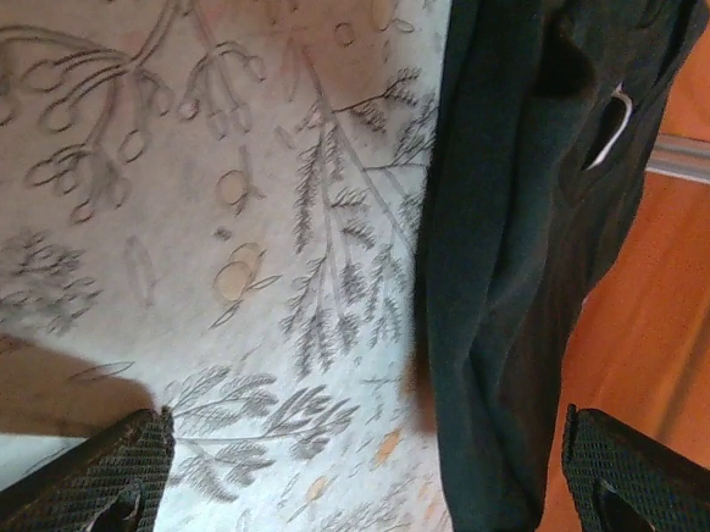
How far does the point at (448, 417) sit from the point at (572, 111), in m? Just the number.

0.105

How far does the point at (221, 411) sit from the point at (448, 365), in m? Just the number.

0.078

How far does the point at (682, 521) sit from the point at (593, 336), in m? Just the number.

0.559

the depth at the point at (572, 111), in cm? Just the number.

12.9

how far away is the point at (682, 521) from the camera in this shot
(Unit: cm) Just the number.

6.1

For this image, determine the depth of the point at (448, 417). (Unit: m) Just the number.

0.165

